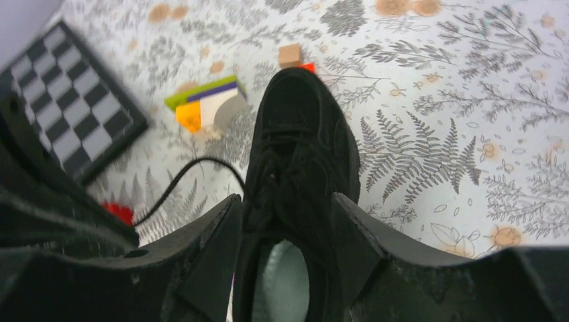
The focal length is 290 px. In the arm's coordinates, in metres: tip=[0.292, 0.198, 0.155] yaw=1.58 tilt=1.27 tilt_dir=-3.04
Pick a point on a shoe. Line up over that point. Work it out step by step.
Shoe: pixel (302, 157)
Going straight down, the gripper lands at: (311, 222)
Error right in the image ≈ -0.006 m
Error up in the image ≈ 0.053 m
Image right, in the arm's axes = (cos(yaw), sin(yaw)) = (cos(1.58), sin(1.58)) = (-0.009, 1.000)
Image up, in the arm's axes = (-sin(yaw), cos(yaw)) = (-1.000, -0.009)
Move = error right × image right + error up × image up = -0.006 × (-0.009, 1.000) + 0.053 × (-1.000, -0.009) = (-0.053, -0.006) m
Target = tip + move = (0.292, 0.198) + (-0.053, -0.006) = (0.239, 0.192) m
Length of the move = √((-0.053)² + (-0.006)²) = 0.053 m
Already lined up (within 0.02 m)? 0.053 ≥ 0.02, so no
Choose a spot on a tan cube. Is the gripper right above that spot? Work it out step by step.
Tan cube: pixel (289, 51)
Going straight down, the gripper lands at: (311, 222)
Error right in the image ≈ -0.031 m
Error up in the image ≈ 0.212 m
Image right, in the arm's axes = (cos(yaw), sin(yaw)) = (cos(1.58), sin(1.58)) = (-0.009, 1.000)
Image up, in the arm's axes = (-sin(yaw), cos(yaw)) = (-1.000, -0.009)
Move = error right × image right + error up × image up = -0.031 × (-0.009, 1.000) + 0.212 × (-1.000, -0.009) = (-0.212, -0.033) m
Target = tip + move = (0.292, 0.198) + (-0.212, -0.033) = (0.080, 0.165) m
Length of the move = √((-0.212)² + (-0.033)²) = 0.215 m
Lined up (within 0.02 m)? 0.215 ≥ 0.02, so no
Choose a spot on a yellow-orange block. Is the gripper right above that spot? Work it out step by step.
Yellow-orange block: pixel (188, 111)
Going straight down, the gripper lands at: (311, 222)
Error right in the image ≈ -0.151 m
Error up in the image ≈ 0.146 m
Image right, in the arm's axes = (cos(yaw), sin(yaw)) = (cos(1.58), sin(1.58)) = (-0.009, 1.000)
Image up, in the arm's axes = (-sin(yaw), cos(yaw)) = (-1.000, -0.009)
Move = error right × image right + error up × image up = -0.151 × (-0.009, 1.000) + 0.146 × (-1.000, -0.009) = (-0.145, -0.152) m
Target = tip + move = (0.292, 0.198) + (-0.145, -0.152) = (0.147, 0.046) m
Length of the move = √((-0.145)² + (-0.152)²) = 0.210 m
Lined up (within 0.02 m)? 0.210 ≥ 0.02, so no
